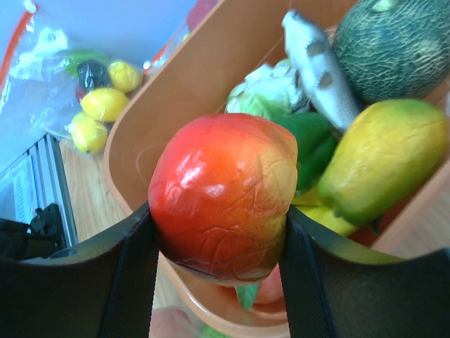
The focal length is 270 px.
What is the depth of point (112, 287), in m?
0.076
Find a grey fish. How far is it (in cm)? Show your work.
Location: (320, 67)
Edge pixels: (300, 79), (337, 61)
Apparent span = sqrt((337 - 300)^2 + (79 - 61)^2) = 41 px
Real span ≈ 4.2 cm
Distance = focal length * real span / apparent span = 270 * 4.2 / 41 = 27.7 cm
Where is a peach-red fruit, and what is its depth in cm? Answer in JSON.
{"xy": [221, 190], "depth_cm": 9.8}
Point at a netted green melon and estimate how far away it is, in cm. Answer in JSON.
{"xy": [397, 46], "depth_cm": 24.0}
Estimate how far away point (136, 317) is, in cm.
9.8
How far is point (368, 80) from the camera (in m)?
0.268
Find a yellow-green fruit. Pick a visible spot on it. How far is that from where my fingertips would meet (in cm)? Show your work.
Where the fingertips would meet: at (219, 205), depth ≈ 14.9 cm
Yellow-green fruit: at (383, 162), depth ≈ 18.1 cm
Forward = object depth - fingertip depth = 18.1 - 14.9 = 3.2 cm
Right of the fingertips ≈ 10.9 cm
Down from the fingertips ≈ -2.4 cm
Straight-line distance = sqrt(forward^2 + right^2 + down^2) = sqrt(3.2^2 + 10.9^2 + (-2.4)^2) = 11.6 cm
